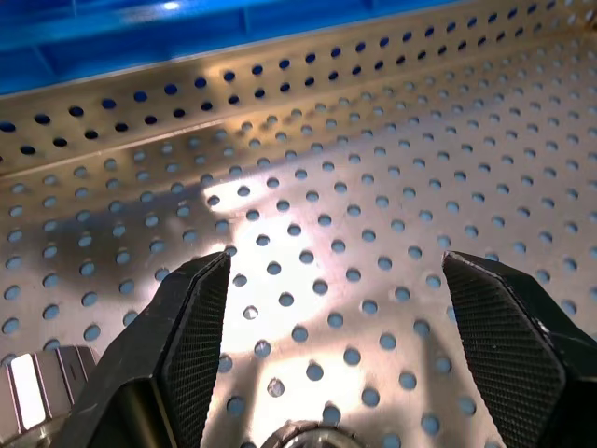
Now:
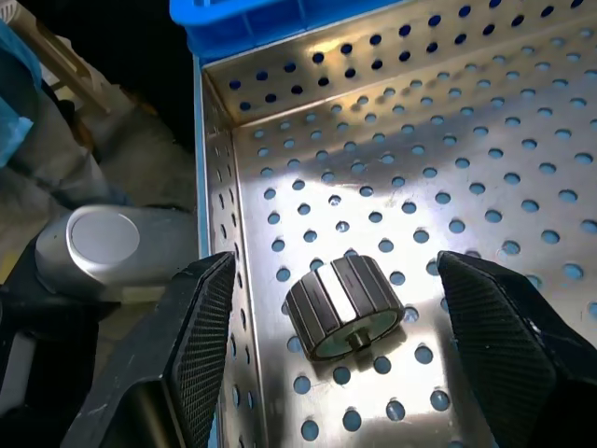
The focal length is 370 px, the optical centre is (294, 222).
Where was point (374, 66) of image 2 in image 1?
[150, 120]
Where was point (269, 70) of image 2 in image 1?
[17, 121]
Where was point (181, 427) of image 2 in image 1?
on the gripper
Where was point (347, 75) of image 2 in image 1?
[121, 127]
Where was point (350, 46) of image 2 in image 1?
[115, 100]
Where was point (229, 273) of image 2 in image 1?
on the gripper
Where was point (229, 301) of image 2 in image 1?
on the gripper
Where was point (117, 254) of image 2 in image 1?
out of view
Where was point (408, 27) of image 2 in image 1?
[175, 86]
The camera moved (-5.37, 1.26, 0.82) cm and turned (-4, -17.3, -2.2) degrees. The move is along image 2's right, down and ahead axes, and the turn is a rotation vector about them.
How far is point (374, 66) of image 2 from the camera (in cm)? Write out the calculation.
Match in image 1: (150, 120)
Lens distortion: small
Without the rotation = (150, 120) rotated by (4, 17.3, 2.2) degrees = (271, 96)
Shift in x = 271 - 374 = -103 px
Pixels from centre = 271 - 294 = -23 px
Depth = (focal length × move right - pixels from centre × move ahead) / shift = (370 × (-5.37) - (-23) × 0.82) / (-103) = (-1986.9 - (-18.86)) / (-103) = -1968.04 / (-103) = 19.1 cm
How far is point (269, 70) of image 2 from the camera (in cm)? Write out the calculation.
Match in image 1: (17, 121)
Lens distortion: small
Without the rotation = (17, 121) rotated by (4, 17.3, 2.2) degrees = (163, 103)
Shift in x = 163 - 269 = -106 px
Pixels from centre = 163 - 294 = -131 px
Depth = (focal length × move right - pixels from centre × move ahead) / shift = (370 × (-5.37) - (-131) × 0.82) / (-106) = (-1986.9 - (-107.42)) / (-106) = -1879.48 / (-106) = 17.7 cm
